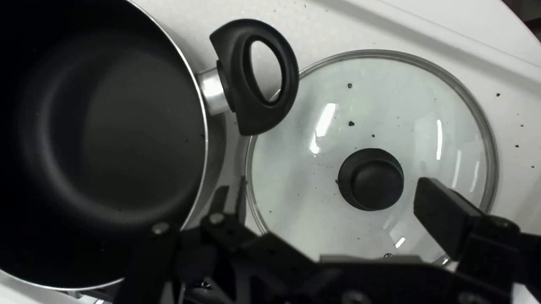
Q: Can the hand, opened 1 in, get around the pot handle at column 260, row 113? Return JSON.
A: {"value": false}
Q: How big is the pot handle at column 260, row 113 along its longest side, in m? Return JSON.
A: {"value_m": 0.080}
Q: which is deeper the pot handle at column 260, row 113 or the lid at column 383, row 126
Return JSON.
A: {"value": "lid"}
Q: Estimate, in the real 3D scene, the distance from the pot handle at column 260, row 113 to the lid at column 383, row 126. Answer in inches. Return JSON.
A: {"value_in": 6.4}
